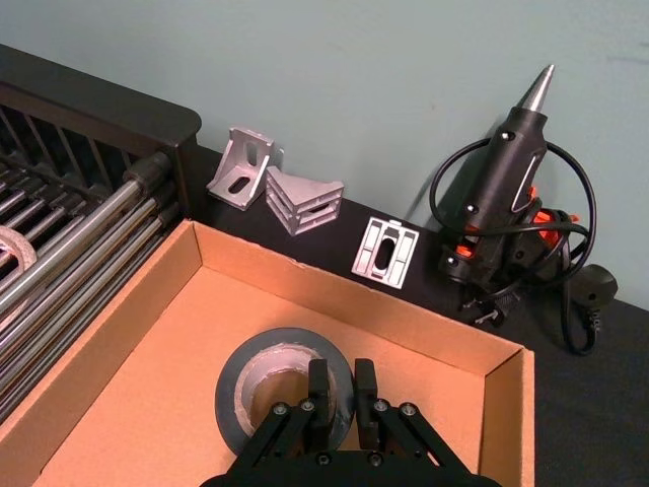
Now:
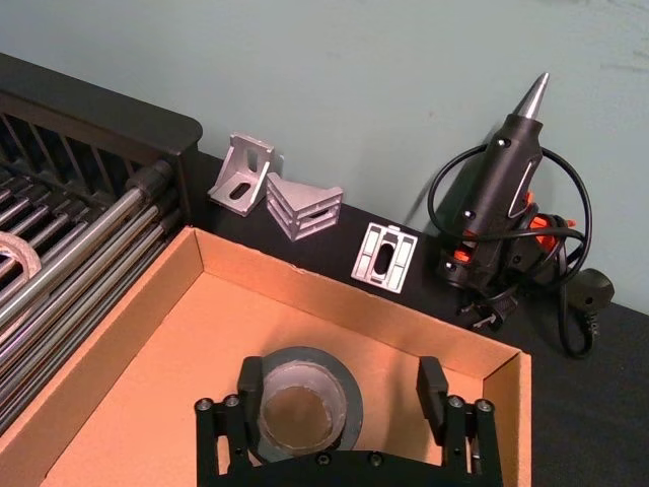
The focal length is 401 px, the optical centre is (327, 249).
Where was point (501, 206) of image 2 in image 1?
[504, 200]
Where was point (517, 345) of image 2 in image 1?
[520, 341]
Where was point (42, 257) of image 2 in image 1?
[38, 250]
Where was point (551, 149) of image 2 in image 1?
[555, 143]
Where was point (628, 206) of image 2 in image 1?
[632, 201]
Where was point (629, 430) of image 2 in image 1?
[632, 428]
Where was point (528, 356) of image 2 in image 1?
[531, 353]
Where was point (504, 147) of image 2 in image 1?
[508, 140]
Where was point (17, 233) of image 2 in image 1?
[13, 226]
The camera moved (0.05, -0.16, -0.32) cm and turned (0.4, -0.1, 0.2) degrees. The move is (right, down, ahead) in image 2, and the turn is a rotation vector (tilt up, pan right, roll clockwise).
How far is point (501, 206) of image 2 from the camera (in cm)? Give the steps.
Same point in image 1: (504, 200)
Lens distortion: small
Corrected for the turn = (504, 200) rotated by (-0.4, 0.1, -0.2) degrees = (505, 202)
Parallax in x = 505 − 501 = 4 px, too small to triangulate
Depth by eye ≈ 22.0 cm
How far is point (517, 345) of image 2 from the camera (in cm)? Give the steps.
Same point in image 1: (520, 341)
Lens distortion: small
Corrected for the turn = (520, 341) rotated by (-0.4, 0.1, -0.2) degrees = (522, 343)
Parallax in x = 522 − 517 = 5 px, too small to triangulate
Depth by eye ≈ 25.2 cm
